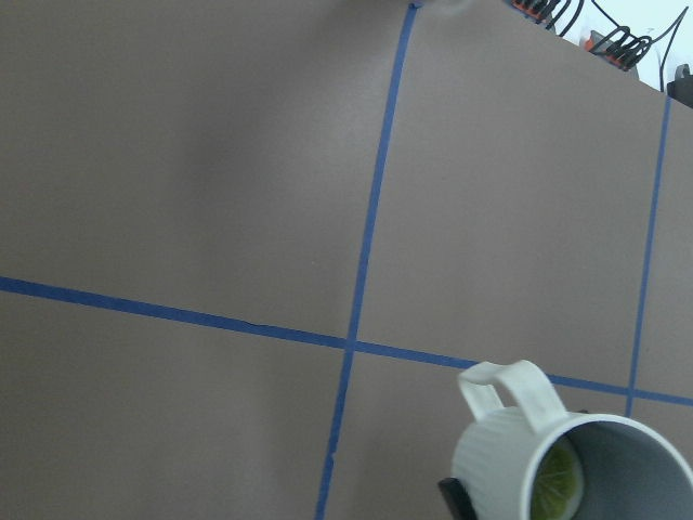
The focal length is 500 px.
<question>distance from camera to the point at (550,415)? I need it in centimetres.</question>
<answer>about 29.3 centimetres</answer>
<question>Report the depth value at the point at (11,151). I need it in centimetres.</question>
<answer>about 37.3 centimetres</answer>
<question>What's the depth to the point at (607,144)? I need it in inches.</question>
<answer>about 24.6 inches</answer>
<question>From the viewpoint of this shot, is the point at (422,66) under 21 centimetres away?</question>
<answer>no</answer>
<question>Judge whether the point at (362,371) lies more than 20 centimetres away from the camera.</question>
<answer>yes</answer>
